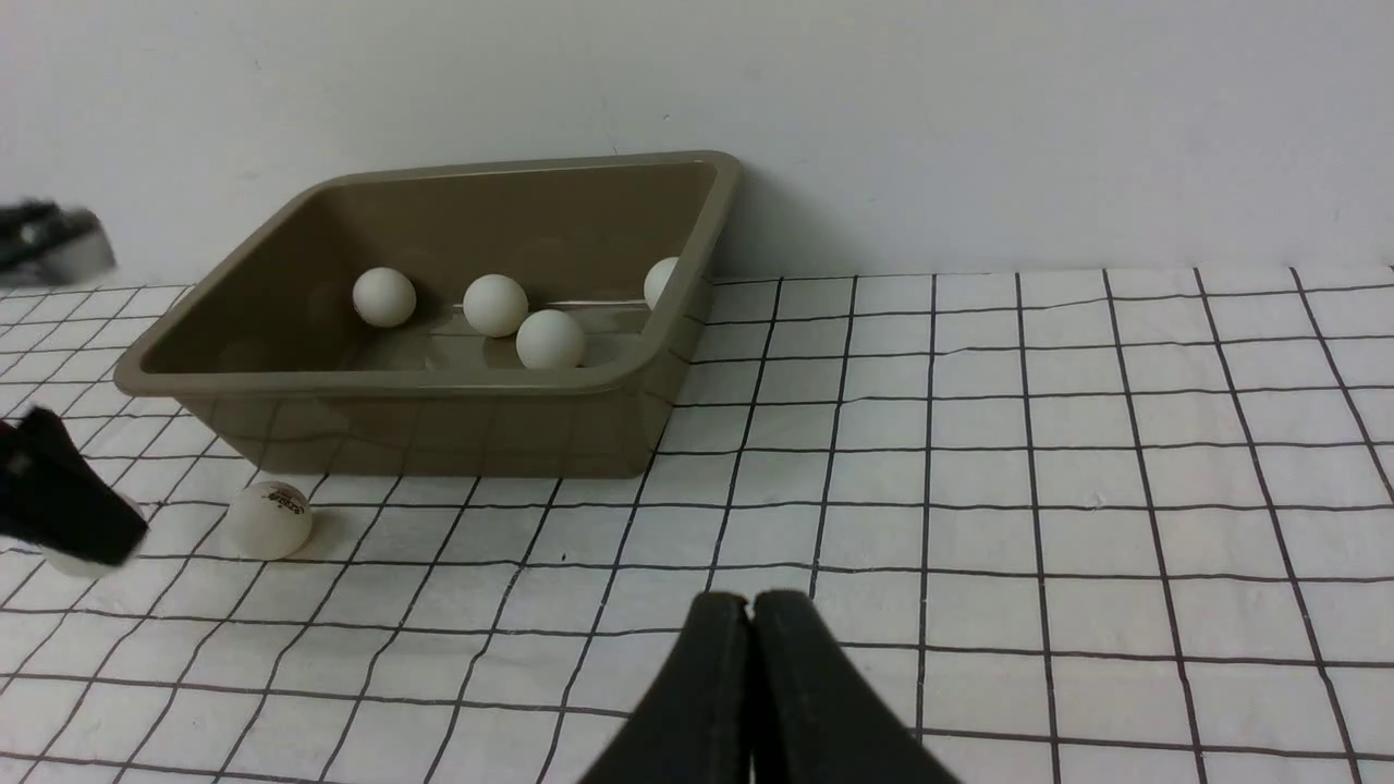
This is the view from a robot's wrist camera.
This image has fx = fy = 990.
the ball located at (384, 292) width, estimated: 1.5 in.
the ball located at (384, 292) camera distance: 25.6 in.
